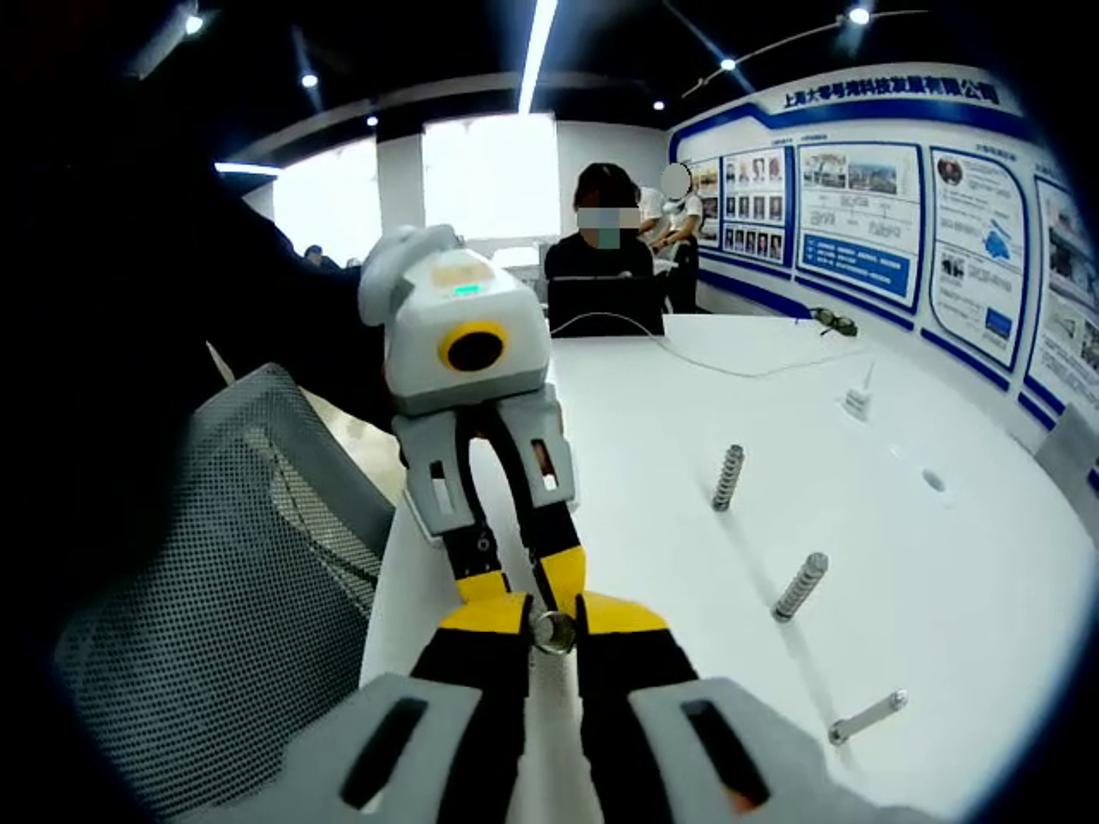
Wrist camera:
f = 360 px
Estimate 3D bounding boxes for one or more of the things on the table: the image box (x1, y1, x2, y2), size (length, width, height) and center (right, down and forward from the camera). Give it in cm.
1. metal spring: [773, 553, 828, 623]; [1.5, 0.9, 5.7]; [14.9, 10.7, 16.0] cm

